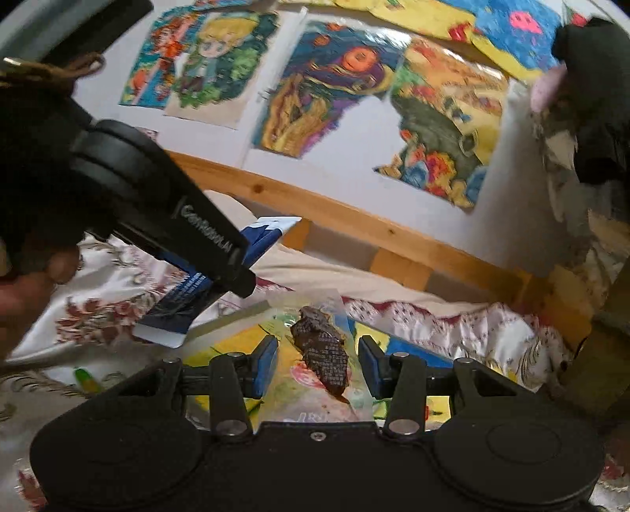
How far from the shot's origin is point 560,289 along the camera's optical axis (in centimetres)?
45.0

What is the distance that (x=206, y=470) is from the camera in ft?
0.138

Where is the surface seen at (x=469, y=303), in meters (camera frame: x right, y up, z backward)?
(0.283, -0.060, -0.500)

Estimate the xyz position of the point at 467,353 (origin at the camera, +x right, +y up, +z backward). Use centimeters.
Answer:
(22.0, -11.9, -38.4)

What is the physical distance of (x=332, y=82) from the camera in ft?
1.864

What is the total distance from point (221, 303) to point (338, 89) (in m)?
0.516

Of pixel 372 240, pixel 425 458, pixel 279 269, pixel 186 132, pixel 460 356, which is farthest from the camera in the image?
pixel 186 132

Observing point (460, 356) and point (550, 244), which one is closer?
point (460, 356)

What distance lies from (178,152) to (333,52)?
0.443 metres

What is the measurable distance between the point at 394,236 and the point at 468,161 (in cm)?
24.7

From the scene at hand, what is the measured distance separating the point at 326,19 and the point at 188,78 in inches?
15.72

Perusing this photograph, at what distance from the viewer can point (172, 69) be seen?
2.046 ft

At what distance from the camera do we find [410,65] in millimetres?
523

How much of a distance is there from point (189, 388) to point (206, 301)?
7.9 centimetres

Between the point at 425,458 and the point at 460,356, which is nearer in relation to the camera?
the point at 425,458

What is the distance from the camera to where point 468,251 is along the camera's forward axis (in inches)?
23.17

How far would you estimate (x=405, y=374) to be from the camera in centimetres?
8.1

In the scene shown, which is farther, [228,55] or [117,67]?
[117,67]

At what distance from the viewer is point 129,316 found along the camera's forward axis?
12.44 inches

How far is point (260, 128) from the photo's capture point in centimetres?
62.3

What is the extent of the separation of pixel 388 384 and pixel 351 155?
585mm

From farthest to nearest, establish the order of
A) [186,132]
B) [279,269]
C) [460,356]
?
[186,132], [279,269], [460,356]

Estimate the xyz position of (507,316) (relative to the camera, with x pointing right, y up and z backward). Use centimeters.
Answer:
(30.0, -7.1, -39.7)
